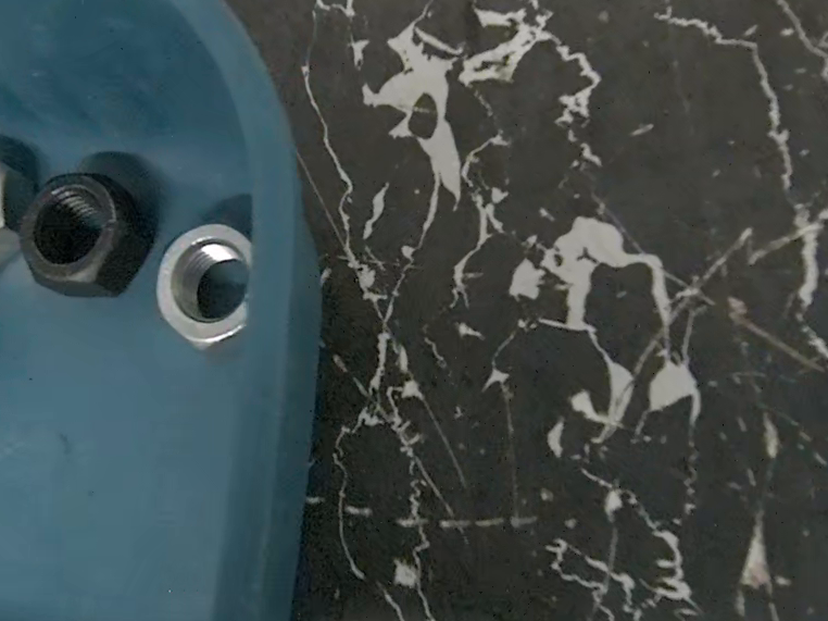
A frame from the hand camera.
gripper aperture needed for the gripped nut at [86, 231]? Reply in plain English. The gripped nut at [86, 231] has a width of 2.7 cm.
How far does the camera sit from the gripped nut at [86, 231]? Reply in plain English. Along the camera's viewing axis, the gripped nut at [86, 231] is 16.7 cm out.
